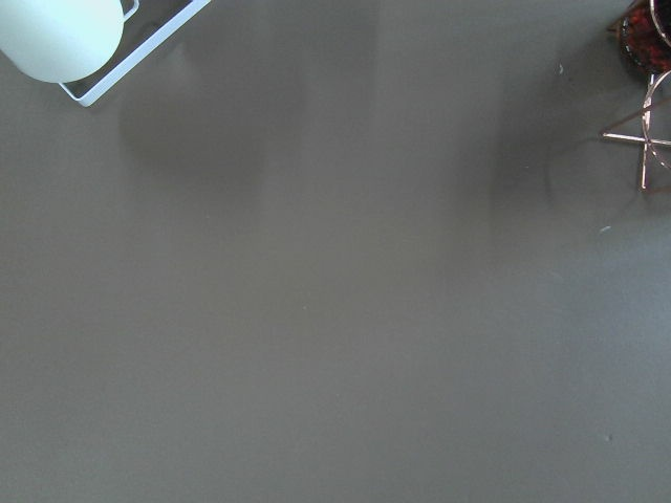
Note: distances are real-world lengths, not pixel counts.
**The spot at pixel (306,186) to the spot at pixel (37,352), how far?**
24.2 centimeters

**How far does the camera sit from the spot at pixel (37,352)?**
36.9 centimeters

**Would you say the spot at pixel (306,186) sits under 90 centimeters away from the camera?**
yes

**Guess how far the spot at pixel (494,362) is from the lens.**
38.8 centimeters

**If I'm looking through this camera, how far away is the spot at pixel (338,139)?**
39.0 centimeters

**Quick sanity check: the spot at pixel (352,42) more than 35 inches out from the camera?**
no

